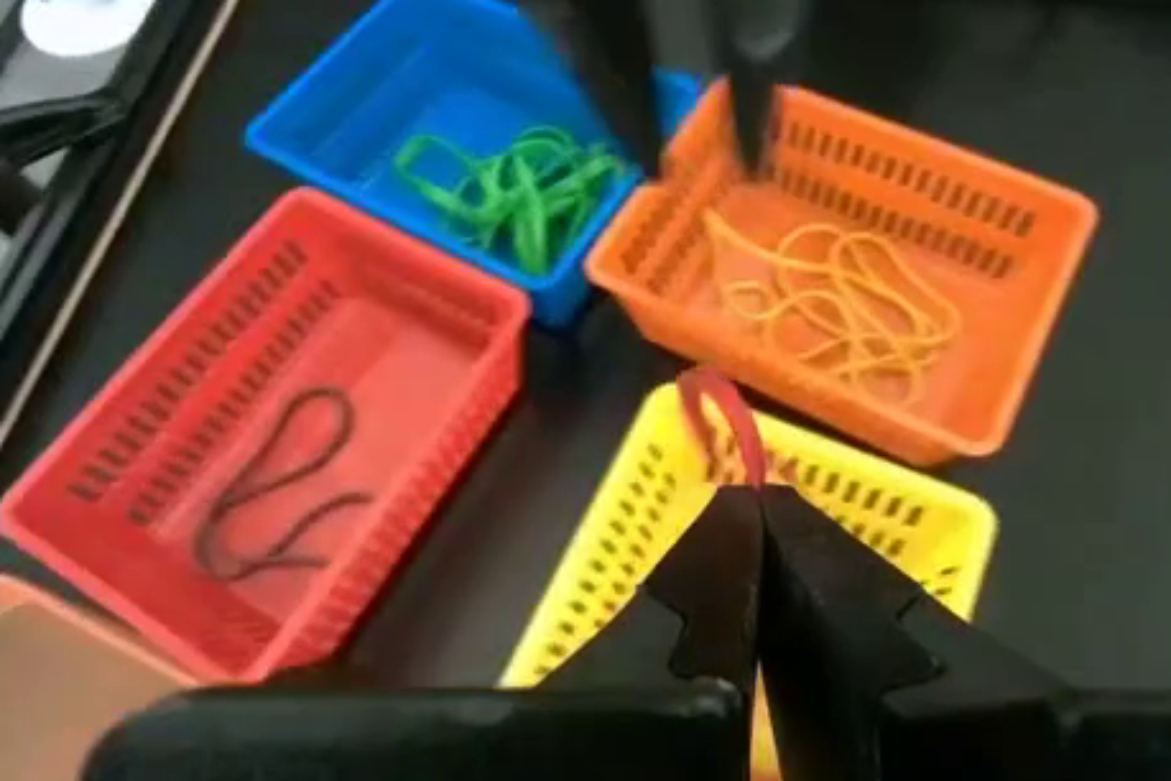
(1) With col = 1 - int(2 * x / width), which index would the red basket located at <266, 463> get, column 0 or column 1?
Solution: Column 1
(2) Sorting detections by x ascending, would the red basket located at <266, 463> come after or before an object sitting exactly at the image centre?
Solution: Before
